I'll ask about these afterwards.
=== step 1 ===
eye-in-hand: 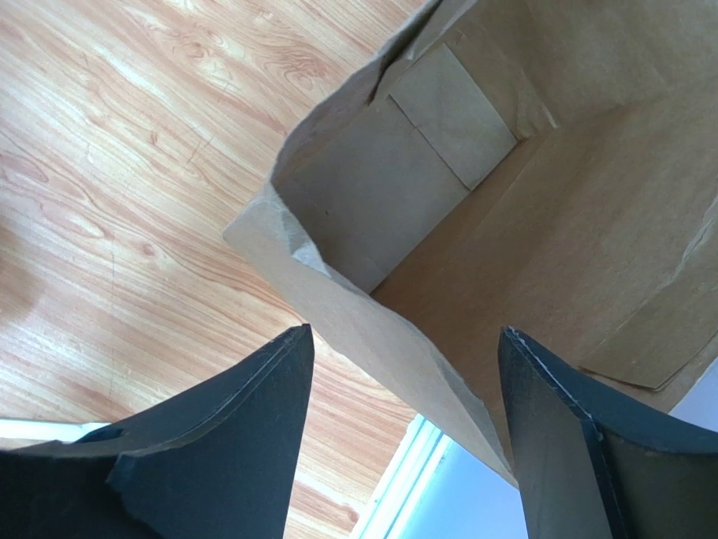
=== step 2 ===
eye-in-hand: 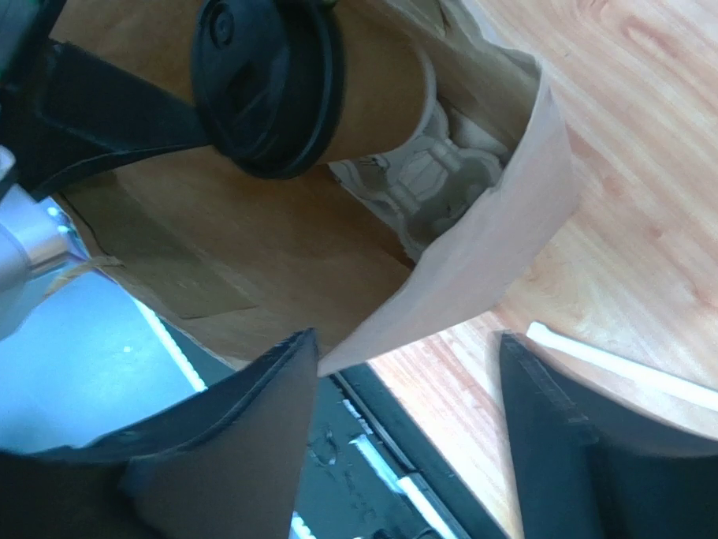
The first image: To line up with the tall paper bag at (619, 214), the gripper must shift right.
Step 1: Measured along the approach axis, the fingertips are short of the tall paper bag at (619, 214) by 0.115 metres.
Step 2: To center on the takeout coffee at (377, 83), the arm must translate left.
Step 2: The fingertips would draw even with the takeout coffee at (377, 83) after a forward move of 0.131 metres.
